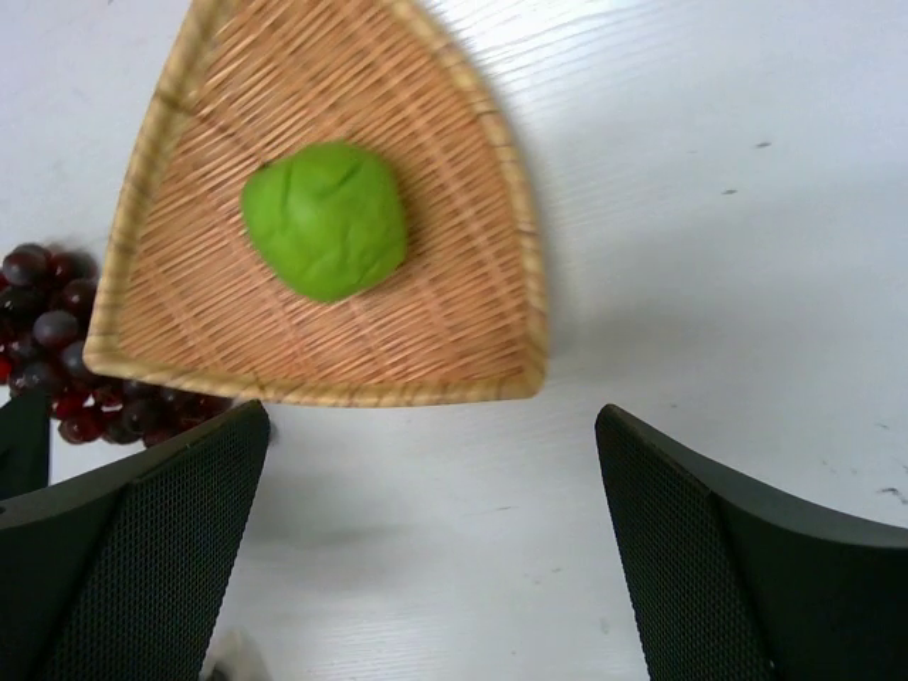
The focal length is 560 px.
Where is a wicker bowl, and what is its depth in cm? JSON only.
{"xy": [266, 78], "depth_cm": 25.1}
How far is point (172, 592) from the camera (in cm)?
9.9
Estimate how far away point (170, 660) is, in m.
0.099
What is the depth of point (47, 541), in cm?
6.9
